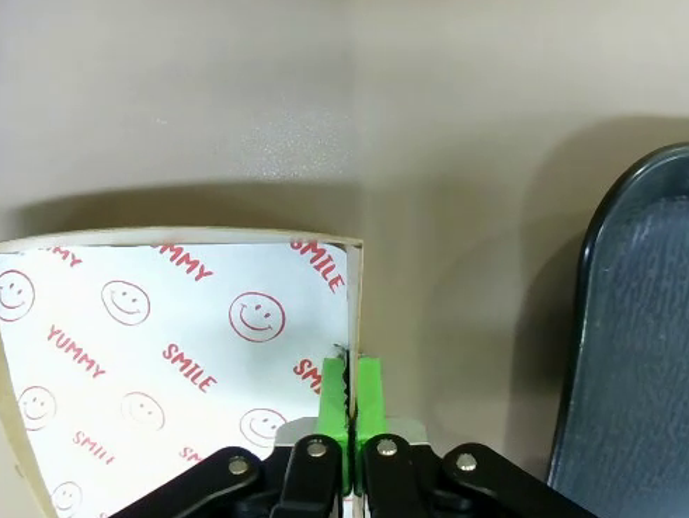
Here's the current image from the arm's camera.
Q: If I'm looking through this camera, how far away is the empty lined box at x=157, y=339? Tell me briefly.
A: The camera is 149 mm from the empty lined box at x=157, y=339.
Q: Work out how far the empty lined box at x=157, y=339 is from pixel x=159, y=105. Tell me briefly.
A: Estimated: 70 mm.
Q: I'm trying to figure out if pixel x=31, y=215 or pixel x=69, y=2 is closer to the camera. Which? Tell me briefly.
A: Pixel x=69, y=2 is closer.
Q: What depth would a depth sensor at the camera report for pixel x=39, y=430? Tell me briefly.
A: 165 mm or so.
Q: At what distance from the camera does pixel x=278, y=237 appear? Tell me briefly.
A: Depth: 135 mm.
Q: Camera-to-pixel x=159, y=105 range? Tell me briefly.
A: About 135 mm from the camera.
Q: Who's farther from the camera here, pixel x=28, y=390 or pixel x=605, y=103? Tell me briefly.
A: Pixel x=28, y=390 is more distant.
